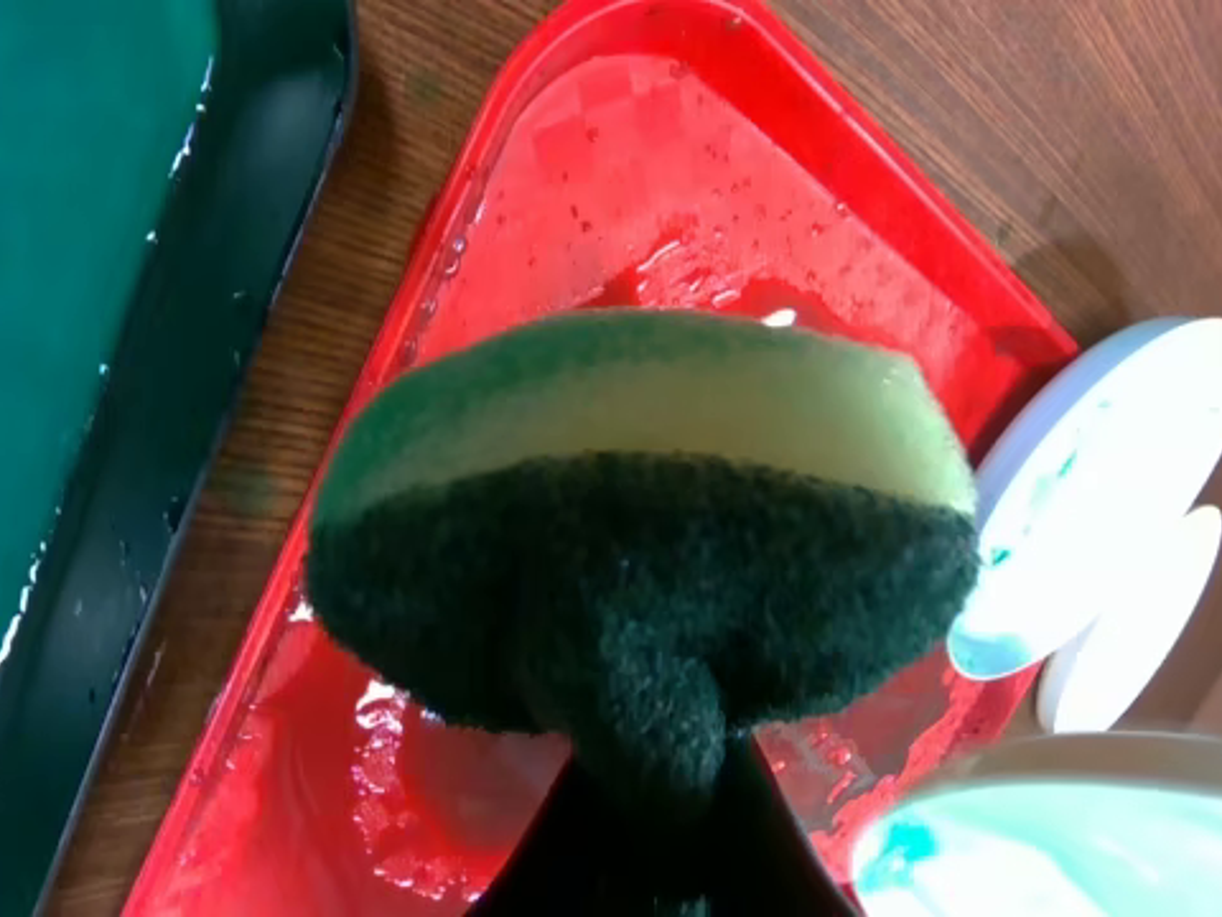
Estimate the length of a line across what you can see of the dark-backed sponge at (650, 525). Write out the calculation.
Physical span ~ 4.2 cm
Opposite edges: (548, 729), (752, 324)
Span in pixels = sqrt((752 - 548)**2 + (729 - 324)**2) = 453 px
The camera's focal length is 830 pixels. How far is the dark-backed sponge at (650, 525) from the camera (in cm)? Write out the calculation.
Depth = focal length * physical span / span in pixels = 830 * 4.2 / 453 = 7.7 cm
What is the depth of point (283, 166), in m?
0.14
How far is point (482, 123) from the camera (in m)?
0.14
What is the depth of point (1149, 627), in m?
0.57
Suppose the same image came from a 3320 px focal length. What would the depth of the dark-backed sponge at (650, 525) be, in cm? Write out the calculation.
Depth = focal length * physical span / span in pixels = 3320 * 4.2 / 453 = 30.8 cm
